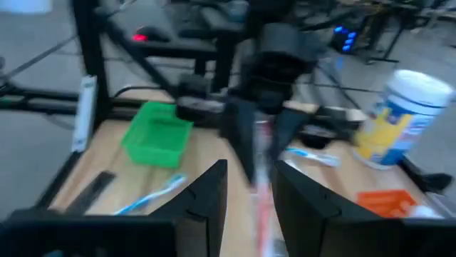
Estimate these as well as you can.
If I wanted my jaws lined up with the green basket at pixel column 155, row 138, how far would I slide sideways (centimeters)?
Left: 17.1 centimetres

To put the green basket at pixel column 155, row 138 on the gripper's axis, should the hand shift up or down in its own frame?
Down

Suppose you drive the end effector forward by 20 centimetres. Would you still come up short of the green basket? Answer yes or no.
Yes

